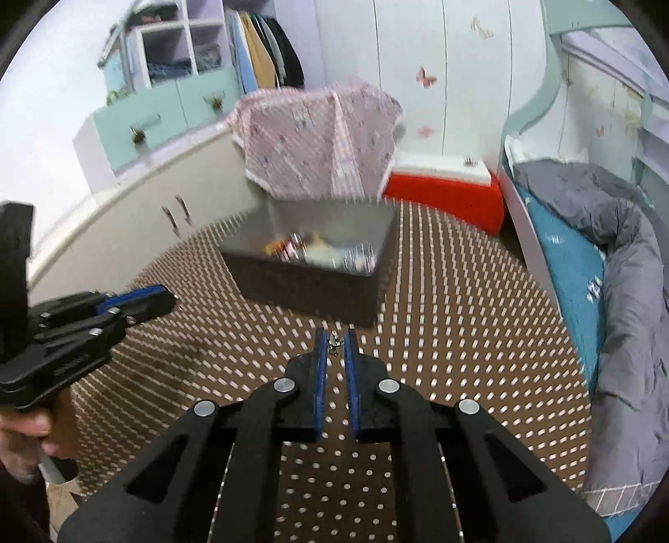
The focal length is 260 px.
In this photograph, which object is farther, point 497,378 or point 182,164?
point 182,164

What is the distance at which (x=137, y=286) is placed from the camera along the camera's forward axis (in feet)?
0.97

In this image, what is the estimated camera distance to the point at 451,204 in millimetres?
1264

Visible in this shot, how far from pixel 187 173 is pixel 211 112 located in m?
0.35

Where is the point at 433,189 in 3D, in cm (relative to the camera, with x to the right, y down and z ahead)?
(53.2, -43.9, 124.9)

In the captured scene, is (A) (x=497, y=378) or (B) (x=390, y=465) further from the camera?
(A) (x=497, y=378)

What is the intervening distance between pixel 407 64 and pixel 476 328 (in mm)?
1558

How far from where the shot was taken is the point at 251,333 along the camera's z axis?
0.744 ft

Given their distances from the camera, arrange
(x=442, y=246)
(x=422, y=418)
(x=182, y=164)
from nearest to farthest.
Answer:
(x=422, y=418), (x=442, y=246), (x=182, y=164)

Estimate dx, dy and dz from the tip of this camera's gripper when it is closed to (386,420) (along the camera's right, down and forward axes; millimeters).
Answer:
(14, 6, -65)

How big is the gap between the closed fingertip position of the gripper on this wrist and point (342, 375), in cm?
7.3

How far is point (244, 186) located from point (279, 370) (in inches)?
41.85

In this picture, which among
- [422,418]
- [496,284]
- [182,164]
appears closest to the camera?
[422,418]

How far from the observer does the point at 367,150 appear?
105.6 centimetres

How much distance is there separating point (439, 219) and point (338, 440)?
0.28m

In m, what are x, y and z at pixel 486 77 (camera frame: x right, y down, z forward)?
(0.862, -1.106, 0.945)

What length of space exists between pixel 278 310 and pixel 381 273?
10.8cm

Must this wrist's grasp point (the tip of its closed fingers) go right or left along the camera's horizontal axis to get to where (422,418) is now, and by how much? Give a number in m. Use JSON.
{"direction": "right", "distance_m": 0.024}

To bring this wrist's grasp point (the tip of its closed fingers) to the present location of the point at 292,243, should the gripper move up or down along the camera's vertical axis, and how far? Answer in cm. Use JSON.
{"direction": "up", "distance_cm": 7.0}

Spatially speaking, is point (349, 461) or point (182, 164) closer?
point (349, 461)

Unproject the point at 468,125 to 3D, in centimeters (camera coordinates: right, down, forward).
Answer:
(80.9, -87.7, 120.5)

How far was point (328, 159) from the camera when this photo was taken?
0.93m

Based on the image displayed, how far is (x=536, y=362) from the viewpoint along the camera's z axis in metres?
0.16

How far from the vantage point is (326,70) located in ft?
4.08

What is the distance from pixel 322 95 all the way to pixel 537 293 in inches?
36.05

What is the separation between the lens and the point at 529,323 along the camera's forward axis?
189mm

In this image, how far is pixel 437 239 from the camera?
290 mm
